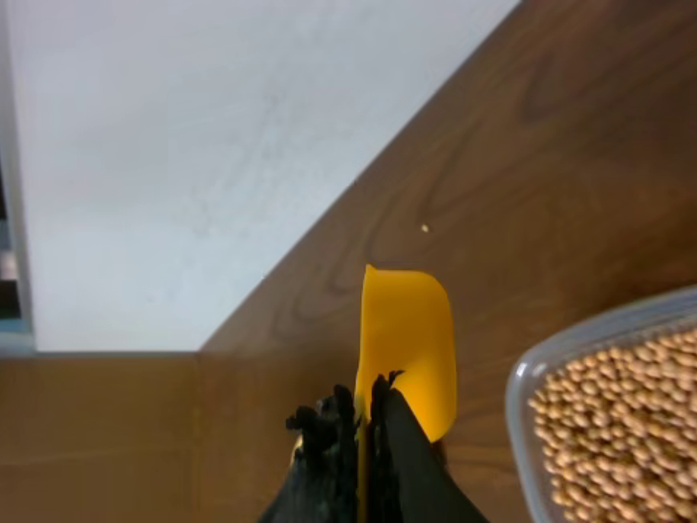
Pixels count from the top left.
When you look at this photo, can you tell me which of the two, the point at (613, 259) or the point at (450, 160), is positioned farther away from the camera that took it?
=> My answer is the point at (450, 160).
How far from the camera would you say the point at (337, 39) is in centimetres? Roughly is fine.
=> That's 39 cm.
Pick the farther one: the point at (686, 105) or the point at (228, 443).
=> The farther one is the point at (228, 443).
